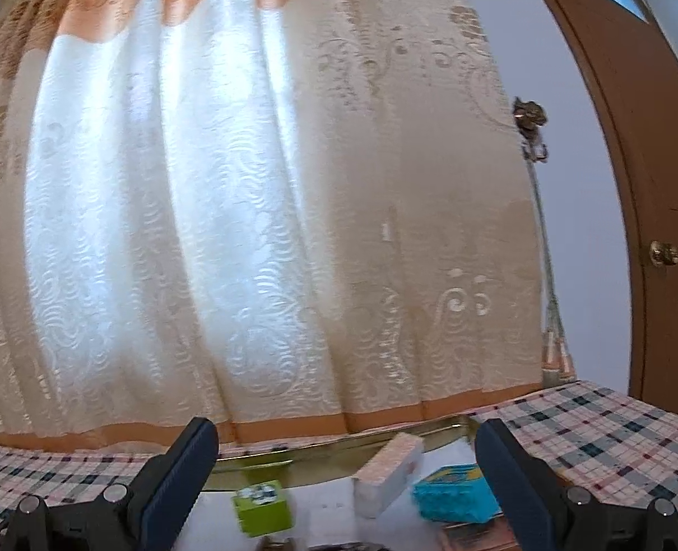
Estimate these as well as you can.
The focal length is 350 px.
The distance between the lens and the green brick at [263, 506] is 8.4 inches.
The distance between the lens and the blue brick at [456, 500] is 7.4 inches.
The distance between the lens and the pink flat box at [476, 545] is 6.1 inches.
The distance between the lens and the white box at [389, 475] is 9.2 inches.
